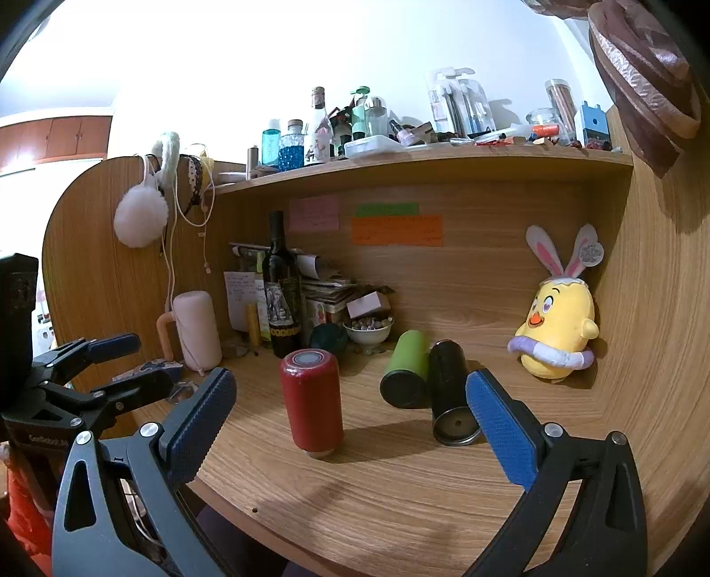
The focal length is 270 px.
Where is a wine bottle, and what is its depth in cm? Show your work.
Pixel: (282, 281)
Edge pixels: (264, 285), (299, 283)
Apparent span = sqrt((299 - 264)^2 + (285 - 283)^2) = 35 px
Physical span: about 7.0 cm
Distance from the camera = focal length * physical span / apparent span = 270 * 7.0 / 35 = 54.0 cm
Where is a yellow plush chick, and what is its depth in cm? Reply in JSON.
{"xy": [560, 317], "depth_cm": 33.3}
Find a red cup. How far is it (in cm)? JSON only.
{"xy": [309, 371], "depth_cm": 24.9}
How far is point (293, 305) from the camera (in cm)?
52.8
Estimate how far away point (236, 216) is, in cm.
61.9
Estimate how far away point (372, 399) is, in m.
0.402
